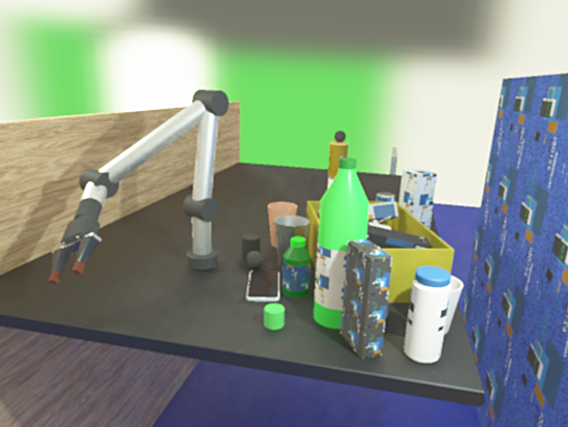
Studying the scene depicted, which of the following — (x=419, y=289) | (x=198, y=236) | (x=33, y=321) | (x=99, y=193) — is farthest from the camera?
(x=198, y=236)

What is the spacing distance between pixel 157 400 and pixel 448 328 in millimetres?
1394

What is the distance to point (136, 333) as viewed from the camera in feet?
2.570

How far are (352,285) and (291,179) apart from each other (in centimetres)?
136.5

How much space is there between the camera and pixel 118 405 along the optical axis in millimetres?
1508

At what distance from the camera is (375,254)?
688 millimetres

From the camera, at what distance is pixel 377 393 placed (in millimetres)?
1965

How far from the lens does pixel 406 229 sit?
115.4 cm

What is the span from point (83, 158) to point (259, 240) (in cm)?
54.8

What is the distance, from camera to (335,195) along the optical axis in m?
0.756

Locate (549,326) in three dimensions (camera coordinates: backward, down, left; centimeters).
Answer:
(-119.2, 31.9, -74.8)

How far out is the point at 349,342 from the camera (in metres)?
0.763

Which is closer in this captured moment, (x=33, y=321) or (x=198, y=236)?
(x=33, y=321)

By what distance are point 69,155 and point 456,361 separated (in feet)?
3.435

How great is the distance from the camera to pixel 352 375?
694 millimetres

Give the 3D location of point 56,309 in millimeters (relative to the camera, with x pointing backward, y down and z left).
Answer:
(-858, 185, 438)

